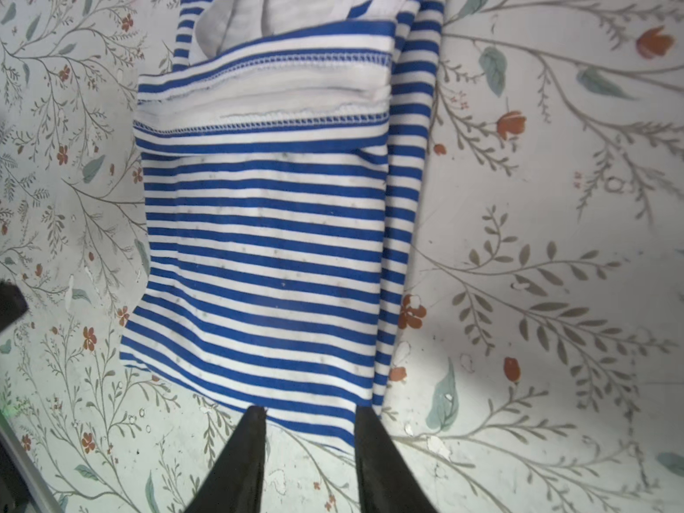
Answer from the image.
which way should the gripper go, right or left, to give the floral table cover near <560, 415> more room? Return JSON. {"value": "left"}
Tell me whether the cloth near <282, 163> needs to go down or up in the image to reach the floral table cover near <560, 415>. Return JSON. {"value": "down"}
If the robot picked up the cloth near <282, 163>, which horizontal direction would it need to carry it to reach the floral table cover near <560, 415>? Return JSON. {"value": "right"}
